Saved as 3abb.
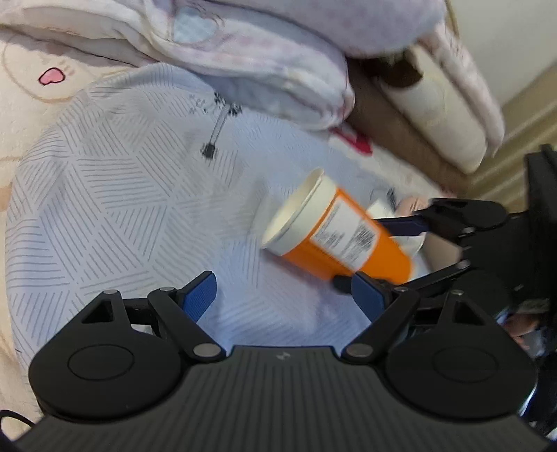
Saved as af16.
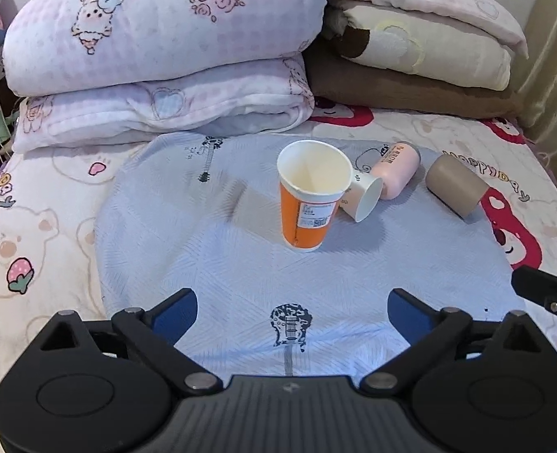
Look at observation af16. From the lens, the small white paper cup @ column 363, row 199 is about 16.7 in away.
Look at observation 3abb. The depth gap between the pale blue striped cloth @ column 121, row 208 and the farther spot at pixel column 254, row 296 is 1.4 in.
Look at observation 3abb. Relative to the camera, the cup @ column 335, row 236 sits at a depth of 6.0 in.
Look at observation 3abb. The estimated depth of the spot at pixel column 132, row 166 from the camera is 7.8 in.
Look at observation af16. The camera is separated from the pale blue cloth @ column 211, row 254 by 16.1 in.
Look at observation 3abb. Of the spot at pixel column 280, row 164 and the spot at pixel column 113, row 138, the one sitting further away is the spot at pixel column 280, row 164.
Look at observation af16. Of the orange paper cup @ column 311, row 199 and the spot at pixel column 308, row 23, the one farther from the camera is the spot at pixel column 308, row 23.
